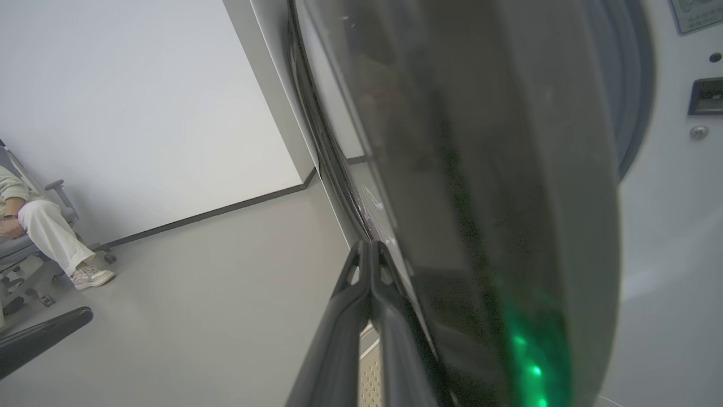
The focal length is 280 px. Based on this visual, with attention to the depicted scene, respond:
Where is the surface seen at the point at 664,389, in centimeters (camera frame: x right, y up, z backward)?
(27.6, -16.8, -23.2)

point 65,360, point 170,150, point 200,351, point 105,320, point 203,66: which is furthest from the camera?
point 170,150

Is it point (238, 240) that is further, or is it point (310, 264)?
point (238, 240)

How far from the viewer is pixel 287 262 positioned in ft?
3.21

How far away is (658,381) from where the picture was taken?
0.23m

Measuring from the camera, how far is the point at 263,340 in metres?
0.69

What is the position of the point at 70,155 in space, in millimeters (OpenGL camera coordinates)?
(-1576, 271, -1420)

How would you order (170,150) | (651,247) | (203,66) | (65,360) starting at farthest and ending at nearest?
(170,150), (203,66), (65,360), (651,247)

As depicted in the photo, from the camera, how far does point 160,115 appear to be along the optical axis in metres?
1.33

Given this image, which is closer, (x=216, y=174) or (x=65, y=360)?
(x=65, y=360)

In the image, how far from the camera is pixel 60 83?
4.058ft

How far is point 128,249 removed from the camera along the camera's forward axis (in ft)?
5.61

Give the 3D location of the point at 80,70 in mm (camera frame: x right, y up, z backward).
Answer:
(-1309, 628, -1207)

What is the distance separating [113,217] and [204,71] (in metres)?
1.11

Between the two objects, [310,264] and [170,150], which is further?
[170,150]

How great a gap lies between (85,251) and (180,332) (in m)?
0.98

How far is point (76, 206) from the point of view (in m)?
1.58

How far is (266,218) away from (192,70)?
2.498 ft

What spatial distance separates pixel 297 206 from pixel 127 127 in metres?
0.95

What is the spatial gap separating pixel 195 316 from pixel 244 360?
0.34 meters

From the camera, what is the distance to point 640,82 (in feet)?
0.54

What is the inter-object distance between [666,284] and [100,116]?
1967mm

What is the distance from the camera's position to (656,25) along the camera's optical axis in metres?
0.15
